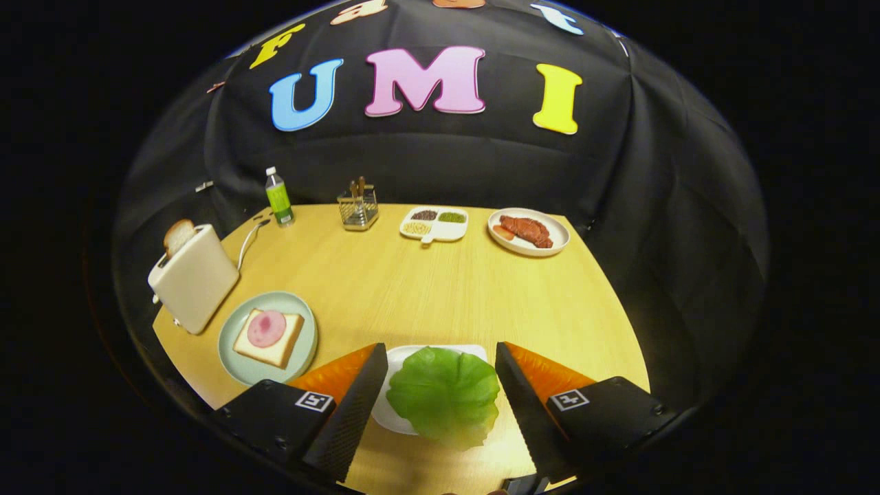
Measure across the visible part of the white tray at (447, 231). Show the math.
True size ≈ 16.2 cm
Edges: (401, 222), (466, 228)
Size in the image = sqrt((466 - 401)^2 + (228 - 222)^2) = 65 px
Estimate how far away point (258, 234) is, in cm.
54.5
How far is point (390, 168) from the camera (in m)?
0.66
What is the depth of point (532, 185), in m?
0.68
